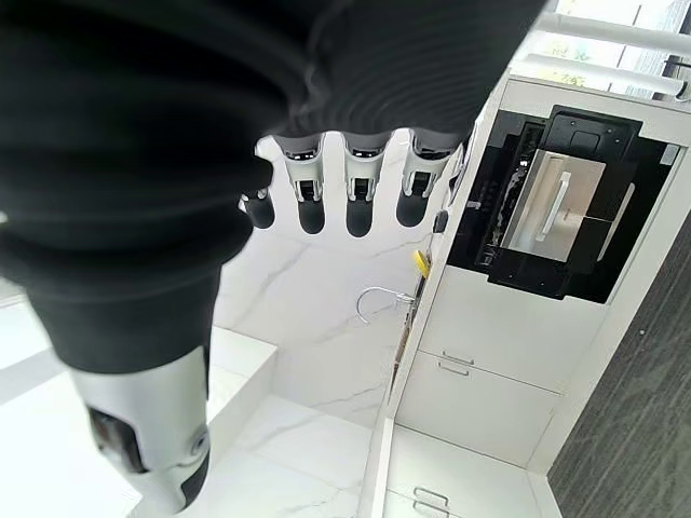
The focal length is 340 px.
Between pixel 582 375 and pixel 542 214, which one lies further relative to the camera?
pixel 582 375

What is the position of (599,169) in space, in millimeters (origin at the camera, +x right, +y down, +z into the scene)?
(683, -267, 861)

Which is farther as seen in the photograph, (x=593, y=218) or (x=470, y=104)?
(x=593, y=218)

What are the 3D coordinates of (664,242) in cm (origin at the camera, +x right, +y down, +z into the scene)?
(105.9, -10.6, 106.9)

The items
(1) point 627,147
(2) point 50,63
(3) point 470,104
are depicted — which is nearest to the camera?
(2) point 50,63

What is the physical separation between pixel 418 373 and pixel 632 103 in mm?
1137

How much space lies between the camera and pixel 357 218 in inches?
7.36

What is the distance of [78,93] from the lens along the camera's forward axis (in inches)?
1.51

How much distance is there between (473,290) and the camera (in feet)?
4.151

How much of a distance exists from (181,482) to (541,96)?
4.292 ft

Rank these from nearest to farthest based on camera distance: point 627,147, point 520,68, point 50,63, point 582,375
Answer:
1. point 50,63
2. point 627,147
3. point 520,68
4. point 582,375

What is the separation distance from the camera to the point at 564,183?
88.2cm

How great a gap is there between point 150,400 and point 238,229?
34mm

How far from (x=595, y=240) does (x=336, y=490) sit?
1.456 m

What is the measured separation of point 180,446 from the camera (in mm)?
69

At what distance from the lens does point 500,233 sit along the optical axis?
3.742ft

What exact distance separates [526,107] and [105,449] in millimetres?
1300

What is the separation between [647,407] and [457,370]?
1.868ft

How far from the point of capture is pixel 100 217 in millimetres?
45

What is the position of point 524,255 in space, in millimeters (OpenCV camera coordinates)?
(550, -58, 963)

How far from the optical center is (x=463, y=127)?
8.4cm

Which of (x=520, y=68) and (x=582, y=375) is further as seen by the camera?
(x=582, y=375)

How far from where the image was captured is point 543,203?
91.0cm
